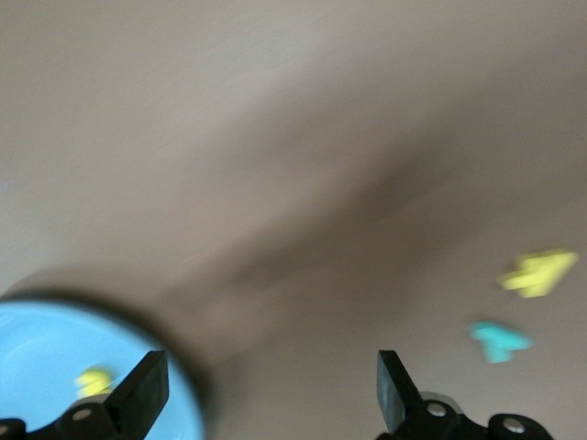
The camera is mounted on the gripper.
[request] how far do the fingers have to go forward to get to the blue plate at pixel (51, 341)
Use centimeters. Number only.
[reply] 8
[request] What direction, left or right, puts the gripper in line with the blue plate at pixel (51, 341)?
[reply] left
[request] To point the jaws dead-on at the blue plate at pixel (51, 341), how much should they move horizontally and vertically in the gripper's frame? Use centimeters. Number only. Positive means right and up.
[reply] -16, -3
